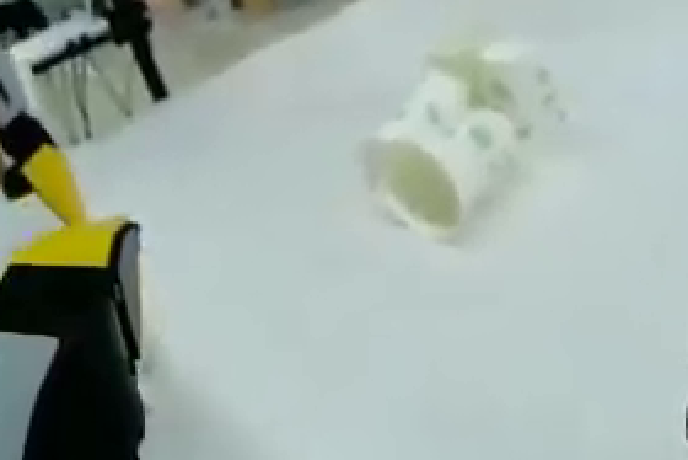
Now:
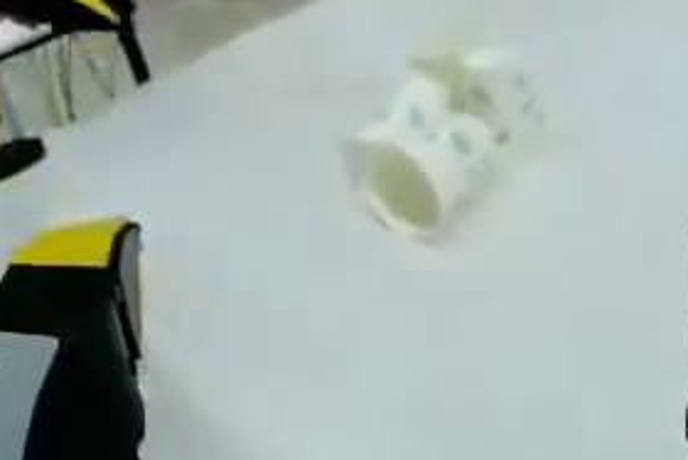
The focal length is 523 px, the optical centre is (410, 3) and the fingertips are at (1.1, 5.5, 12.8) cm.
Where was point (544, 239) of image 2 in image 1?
[568, 234]
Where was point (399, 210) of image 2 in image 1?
[418, 210]
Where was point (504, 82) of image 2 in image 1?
[525, 76]
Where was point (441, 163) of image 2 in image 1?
[460, 159]
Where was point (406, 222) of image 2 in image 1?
[426, 222]
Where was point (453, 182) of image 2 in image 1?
[474, 178]
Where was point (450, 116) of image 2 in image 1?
[470, 112]
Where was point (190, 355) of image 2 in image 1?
[201, 361]
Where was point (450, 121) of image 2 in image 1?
[470, 117]
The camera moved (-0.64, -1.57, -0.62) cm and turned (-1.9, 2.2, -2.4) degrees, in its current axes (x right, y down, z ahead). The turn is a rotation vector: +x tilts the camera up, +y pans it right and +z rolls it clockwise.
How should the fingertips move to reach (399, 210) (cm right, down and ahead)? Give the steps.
In image 1: (418, 210)
Lens distortion: small
Corrected for the turn = (418, 210) rotated by (1.9, -2.2, 2.4) degrees = (390, 190)
Parallax in y = 190 - 210 = -20 px
Pixels from centre = 190 - 3 = 187 px
Depth = (focal length * move down - pixels from centre * move ahead) / parallax = (523 * (-1.57) - 187 * (-0.62)) / (-20) = (-821.11 - (-115.94)) / (-20) = -705.17 / (-20) = 35.3 cm
Right of the camera ≈ -0.8 cm
Down from the camera ≈ 14.8 cm
Offset = (right, down, depth) - fingertips = (-0.8, 14.8, 35.3) - (1.1, 5.5, 12.8) = (-1.9, 9.3, 22.5) cm
If I closed now, would that point be between the fingertips? no
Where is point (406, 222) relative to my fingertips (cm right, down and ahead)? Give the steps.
In image 1: (426, 222)
Lens distortion: significant, but it mostly cancels in the depth
Corrected for the turn = (426, 222) rotated by (1.9, -2.2, 2.4) degrees = (397, 202)
Parallax in y = 202 - 222 = -20 px
Pixels from centre = 202 - 3 = 199 px
Depth = (focal length * move down - pixels from centre * move ahead) / parallax = (523 * (-1.57) - 199 * (-0.62)) / (-20) = (-821.11 - (-123.38)) / (-20) = -697.73 / (-20) = 34.9 cm
Right of the camera ≈ -0.3 cm
Down from the camera ≈ 15.6 cm
Offset = (right, down, depth) - fingertips = (-0.3, 15.6, 34.9) - (1.1, 5.5, 12.8) = (-1.4, 10.1, 22.1) cm
If I closed now, would that point be between the fingertips? no
